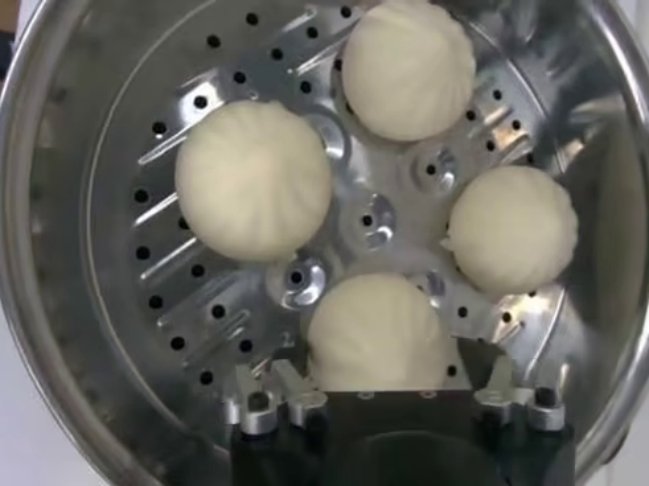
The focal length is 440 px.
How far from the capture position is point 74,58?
17.8 centimetres

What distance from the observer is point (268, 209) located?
196mm

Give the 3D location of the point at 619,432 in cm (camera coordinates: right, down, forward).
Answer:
(13.8, 8.9, 18.9)

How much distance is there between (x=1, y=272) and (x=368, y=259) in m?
0.161

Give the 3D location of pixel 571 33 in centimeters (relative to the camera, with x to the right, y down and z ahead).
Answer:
(13.4, -11.3, 22.4)

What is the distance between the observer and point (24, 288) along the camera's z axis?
0.508 ft

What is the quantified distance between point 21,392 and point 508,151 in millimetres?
391

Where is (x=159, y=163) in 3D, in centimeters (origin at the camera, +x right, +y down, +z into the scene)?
(-8.3, -4.0, 23.1)

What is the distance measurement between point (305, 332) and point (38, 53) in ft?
0.537

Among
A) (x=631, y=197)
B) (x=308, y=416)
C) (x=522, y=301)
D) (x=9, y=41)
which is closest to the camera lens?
(x=308, y=416)

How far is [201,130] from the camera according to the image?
0.199 m

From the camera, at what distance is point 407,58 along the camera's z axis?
216mm

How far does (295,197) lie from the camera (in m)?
0.199

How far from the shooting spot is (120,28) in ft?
0.652

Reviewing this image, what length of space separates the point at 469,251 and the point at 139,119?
185 millimetres

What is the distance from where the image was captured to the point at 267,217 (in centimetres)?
19.6

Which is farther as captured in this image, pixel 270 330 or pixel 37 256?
pixel 270 330

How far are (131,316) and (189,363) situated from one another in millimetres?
36

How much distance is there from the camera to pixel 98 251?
21.6 centimetres

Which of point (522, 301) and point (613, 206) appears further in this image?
point (522, 301)

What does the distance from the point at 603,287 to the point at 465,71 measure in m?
0.141

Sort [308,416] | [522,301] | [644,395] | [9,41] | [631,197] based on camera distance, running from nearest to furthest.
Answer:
[308,416] < [644,395] < [631,197] < [522,301] < [9,41]

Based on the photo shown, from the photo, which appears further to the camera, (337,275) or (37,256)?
(337,275)
